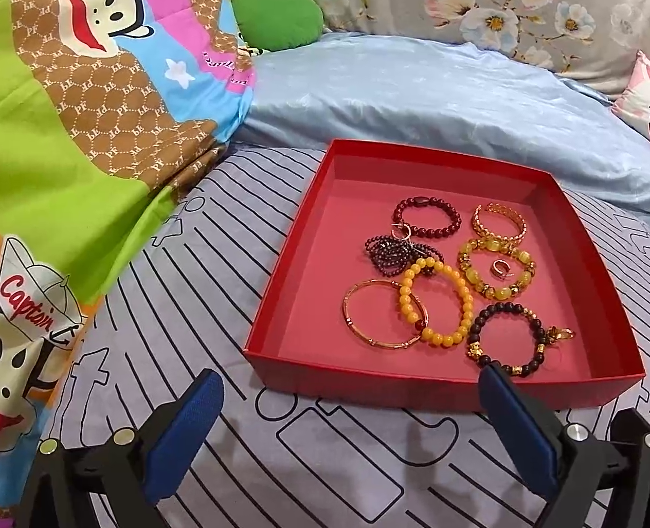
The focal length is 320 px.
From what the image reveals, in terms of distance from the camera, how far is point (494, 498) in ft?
0.404

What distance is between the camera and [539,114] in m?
0.469

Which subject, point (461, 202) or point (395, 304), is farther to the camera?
point (461, 202)

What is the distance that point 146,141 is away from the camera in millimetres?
348

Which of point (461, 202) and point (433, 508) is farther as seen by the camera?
point (461, 202)

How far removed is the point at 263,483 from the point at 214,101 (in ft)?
1.610

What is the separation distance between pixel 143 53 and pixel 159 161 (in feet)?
0.634

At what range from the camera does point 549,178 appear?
0.882 ft

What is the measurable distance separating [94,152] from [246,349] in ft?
1.071

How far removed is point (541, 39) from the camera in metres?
0.735

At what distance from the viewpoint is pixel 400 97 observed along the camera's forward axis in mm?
445

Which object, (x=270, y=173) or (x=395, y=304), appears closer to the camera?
(x=395, y=304)

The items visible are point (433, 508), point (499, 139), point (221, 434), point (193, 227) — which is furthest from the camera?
point (499, 139)

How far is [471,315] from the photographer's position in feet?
0.668

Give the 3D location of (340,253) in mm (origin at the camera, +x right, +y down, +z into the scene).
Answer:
(12, -9, 260)

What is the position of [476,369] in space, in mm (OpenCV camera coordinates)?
(98, 69, 181)

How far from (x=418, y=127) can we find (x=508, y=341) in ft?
1.127

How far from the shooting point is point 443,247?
0.856 ft

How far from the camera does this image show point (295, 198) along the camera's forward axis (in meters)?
0.320

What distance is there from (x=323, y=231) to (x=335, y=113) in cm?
24.8

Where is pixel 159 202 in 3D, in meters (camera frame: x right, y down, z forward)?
(-0.194, -0.073, 0.328)

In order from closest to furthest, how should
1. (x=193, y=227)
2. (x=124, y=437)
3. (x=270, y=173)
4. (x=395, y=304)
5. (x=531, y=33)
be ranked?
(x=124, y=437), (x=395, y=304), (x=193, y=227), (x=270, y=173), (x=531, y=33)

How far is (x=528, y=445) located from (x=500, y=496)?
0.365 ft
